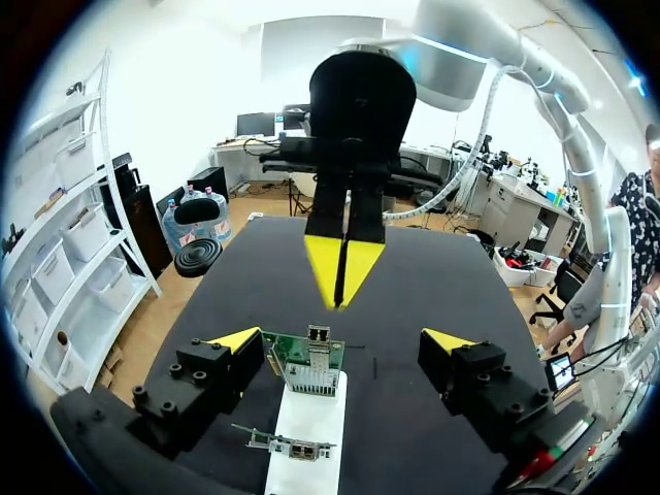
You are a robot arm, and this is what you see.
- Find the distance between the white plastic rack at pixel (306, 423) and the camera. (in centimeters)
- 20.0 cm or so.
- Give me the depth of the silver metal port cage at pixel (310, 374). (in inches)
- 7.2 in.
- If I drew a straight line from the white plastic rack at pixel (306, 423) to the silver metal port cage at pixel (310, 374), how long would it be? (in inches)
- About 3.6 in, straight-line.
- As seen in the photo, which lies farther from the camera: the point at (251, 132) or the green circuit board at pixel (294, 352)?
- The farther one is the point at (251, 132).
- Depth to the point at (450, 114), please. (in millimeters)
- Maybe 2161 mm.
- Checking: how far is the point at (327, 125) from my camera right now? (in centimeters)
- About 13.7 cm.
